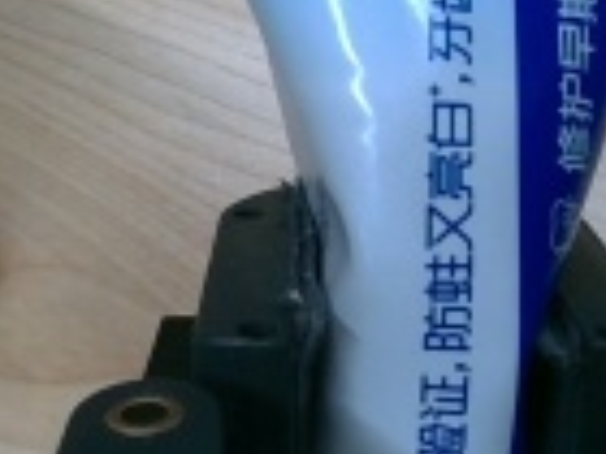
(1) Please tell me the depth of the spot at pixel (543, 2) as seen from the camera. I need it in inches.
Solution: It's roughly 3 inches from the lens.
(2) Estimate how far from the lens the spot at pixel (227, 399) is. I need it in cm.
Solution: Maybe 8 centimeters.
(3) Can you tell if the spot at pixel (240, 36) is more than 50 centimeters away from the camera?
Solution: no
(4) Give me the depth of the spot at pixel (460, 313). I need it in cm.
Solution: 7 centimeters.
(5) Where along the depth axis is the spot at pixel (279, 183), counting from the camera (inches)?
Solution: The spot at pixel (279, 183) sits about 7 inches away.
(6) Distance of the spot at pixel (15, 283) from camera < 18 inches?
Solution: yes
